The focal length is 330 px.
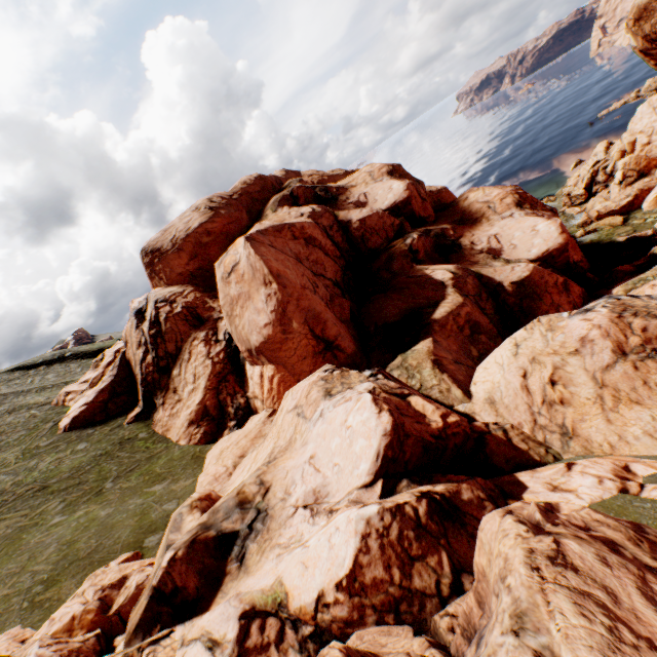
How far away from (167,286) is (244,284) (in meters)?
15.2

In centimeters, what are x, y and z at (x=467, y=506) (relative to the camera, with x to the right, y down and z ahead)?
(394, 504, 930)

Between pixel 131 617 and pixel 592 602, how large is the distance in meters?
13.0

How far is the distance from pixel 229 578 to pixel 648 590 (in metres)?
11.3

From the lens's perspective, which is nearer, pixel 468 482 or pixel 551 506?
pixel 551 506

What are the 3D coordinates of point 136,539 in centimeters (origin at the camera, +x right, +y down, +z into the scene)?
(-1033, 1132, 1762)

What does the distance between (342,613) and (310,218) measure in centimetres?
3096

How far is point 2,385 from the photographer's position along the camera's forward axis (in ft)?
186

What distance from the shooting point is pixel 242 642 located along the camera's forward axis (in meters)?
7.41

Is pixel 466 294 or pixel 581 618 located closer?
pixel 581 618

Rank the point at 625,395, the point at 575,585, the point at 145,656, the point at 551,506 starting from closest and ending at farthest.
the point at 575,585
the point at 551,506
the point at 145,656
the point at 625,395

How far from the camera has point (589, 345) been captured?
13.0 meters

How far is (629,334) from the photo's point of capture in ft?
41.3

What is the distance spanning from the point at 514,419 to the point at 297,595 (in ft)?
35.4

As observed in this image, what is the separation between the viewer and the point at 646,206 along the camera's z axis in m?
42.2

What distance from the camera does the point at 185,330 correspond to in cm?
3141

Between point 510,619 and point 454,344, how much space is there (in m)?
19.8

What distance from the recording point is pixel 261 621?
7.76 metres

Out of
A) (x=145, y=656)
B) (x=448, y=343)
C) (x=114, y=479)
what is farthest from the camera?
(x=114, y=479)

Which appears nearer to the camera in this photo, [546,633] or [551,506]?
[546,633]

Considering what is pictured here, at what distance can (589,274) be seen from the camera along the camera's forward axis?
33750mm

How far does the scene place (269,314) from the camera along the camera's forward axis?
22828 mm

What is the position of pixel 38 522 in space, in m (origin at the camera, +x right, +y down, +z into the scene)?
(-18.61, 12.42, 21.08)
